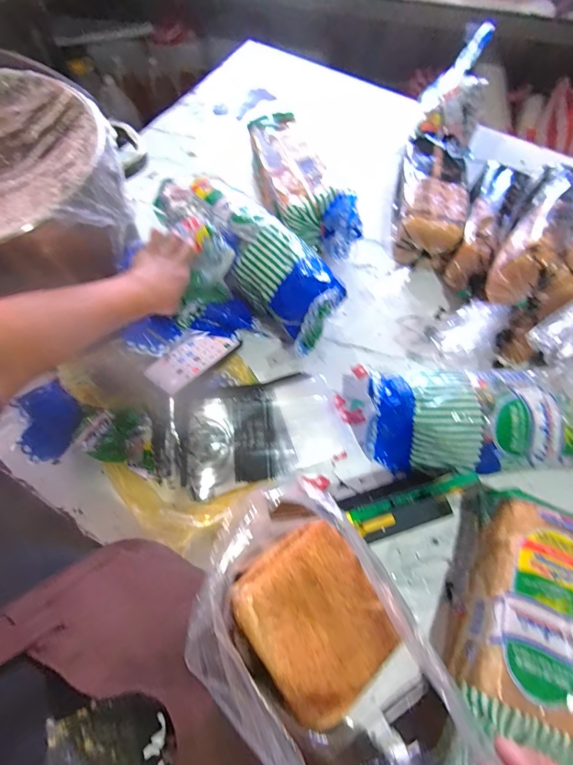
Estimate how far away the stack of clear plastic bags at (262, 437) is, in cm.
59.0
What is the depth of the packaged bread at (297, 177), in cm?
73.8
